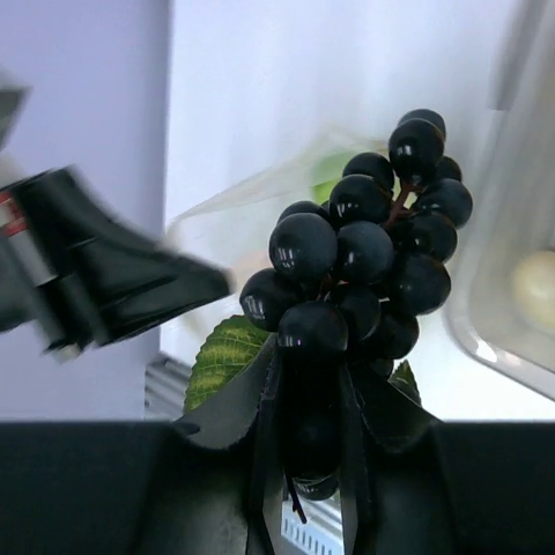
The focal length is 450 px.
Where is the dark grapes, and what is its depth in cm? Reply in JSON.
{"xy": [363, 260], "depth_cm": 12.9}
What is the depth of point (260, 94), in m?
0.603
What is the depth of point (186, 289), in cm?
27.6
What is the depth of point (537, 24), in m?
0.281
